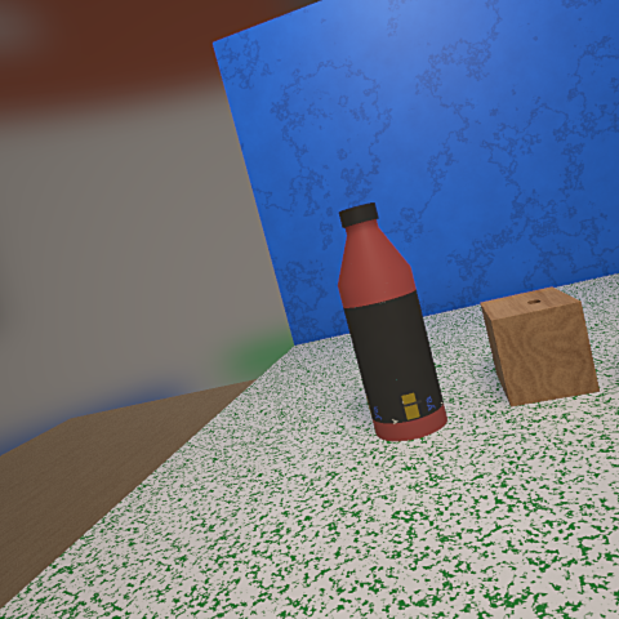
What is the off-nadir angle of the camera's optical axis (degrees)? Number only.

85

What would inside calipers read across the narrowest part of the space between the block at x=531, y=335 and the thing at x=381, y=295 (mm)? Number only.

50

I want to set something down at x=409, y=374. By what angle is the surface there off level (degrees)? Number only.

90

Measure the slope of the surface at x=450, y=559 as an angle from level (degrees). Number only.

0

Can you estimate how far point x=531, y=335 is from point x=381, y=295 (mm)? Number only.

123

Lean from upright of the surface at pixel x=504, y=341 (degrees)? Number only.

1

